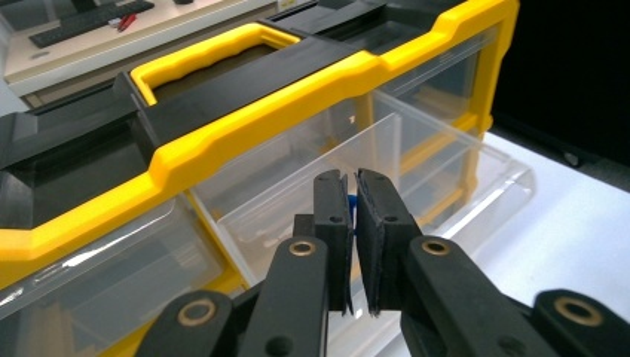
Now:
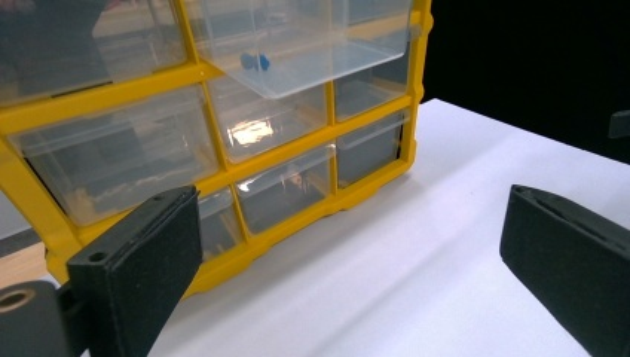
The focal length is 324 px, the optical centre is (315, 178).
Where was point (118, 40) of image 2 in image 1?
[153, 289]
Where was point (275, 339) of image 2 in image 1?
out of view
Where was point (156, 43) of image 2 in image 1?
[193, 272]
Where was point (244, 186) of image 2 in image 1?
hidden
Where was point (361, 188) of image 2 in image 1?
hidden
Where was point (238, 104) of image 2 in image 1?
hidden
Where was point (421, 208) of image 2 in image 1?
hidden
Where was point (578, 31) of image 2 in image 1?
out of view
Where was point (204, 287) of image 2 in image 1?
out of view
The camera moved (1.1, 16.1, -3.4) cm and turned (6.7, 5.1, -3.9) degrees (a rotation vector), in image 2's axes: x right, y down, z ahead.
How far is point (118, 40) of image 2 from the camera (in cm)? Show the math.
In image 1: (153, 289)
Lens distortion: small
With the camera's turn undone = (153, 289) rotated by (-6.7, -5.1, 3.9) degrees = (97, 327)
Shift in y = 327 − 40 = 287 px
Pixels from centre = 327 − 178 = 149 px
Depth = (focal length × move down − pixels from centre × move ahead) ÷ shift = (324 × 16.1 − 149 × (-3.4)) ÷ 287 = (5216.4 − (-506.6)) ÷ 287 = 5723 ÷ 287 = 19.9 cm
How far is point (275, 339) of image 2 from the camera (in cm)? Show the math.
In image 1: out of view, so can't triangulate
Estimated depth ≈ 28.4 cm
